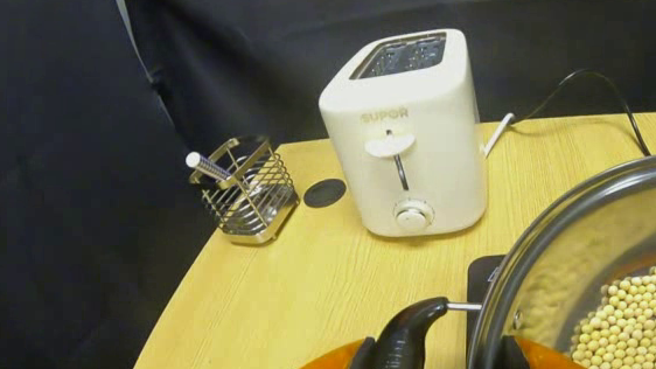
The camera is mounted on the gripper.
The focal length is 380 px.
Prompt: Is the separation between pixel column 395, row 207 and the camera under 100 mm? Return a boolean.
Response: false

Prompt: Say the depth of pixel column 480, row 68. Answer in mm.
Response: Around 488 mm.

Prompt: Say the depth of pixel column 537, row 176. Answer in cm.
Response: I'd estimate 34.9 cm.

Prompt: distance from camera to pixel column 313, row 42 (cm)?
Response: Roughly 53.7 cm.

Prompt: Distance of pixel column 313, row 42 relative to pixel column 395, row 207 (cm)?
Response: About 36.1 cm.

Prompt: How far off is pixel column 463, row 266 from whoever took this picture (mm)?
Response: Pixel column 463, row 266 sits about 284 mm away.

